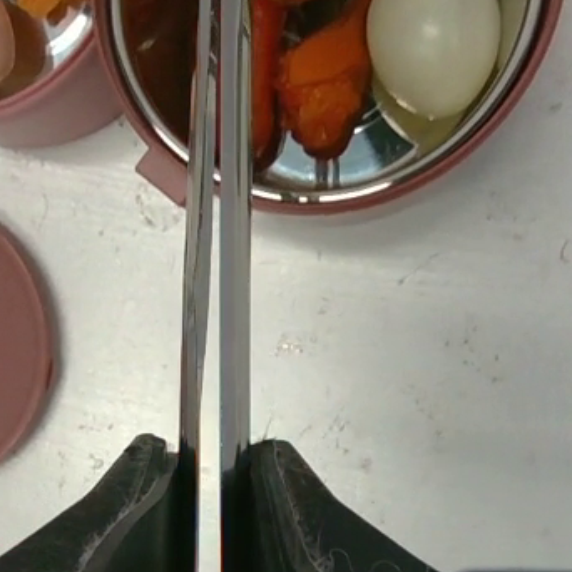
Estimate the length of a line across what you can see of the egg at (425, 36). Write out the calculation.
True size ≈ 4.8 cm
Opposite edges: (367, 36), (500, 36)
Size in the image = 500 − 367 = 133 px
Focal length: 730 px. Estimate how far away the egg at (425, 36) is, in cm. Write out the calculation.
Depth = focal length × true size / size in the image = 730 × 4.8 / 133 = 26.3 cm
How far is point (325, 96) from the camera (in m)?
0.280
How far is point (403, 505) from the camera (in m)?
0.323
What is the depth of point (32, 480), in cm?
36.2
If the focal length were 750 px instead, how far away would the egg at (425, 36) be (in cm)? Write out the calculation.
Depth = focal length × true size / size in the image = 750 × 4.8 / 133 = 27.1 cm
